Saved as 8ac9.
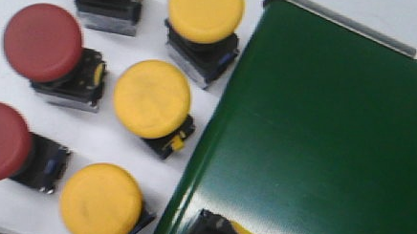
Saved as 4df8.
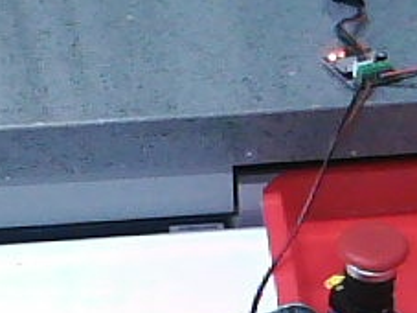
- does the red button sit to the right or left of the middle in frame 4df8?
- right
